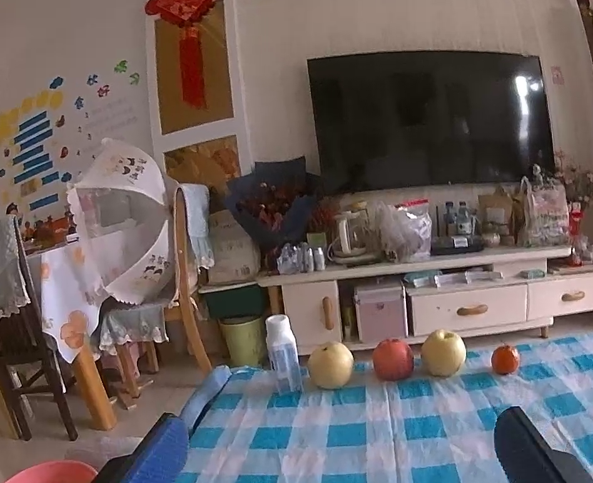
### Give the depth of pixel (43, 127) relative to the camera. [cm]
211.9 centimeters

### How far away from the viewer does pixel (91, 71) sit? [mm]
2026 millimeters

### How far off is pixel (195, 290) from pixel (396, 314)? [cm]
95.2 centimeters

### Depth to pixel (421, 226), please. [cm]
158.5 centimeters

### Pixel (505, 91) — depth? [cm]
167.4 centimeters

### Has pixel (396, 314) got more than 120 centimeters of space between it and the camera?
yes

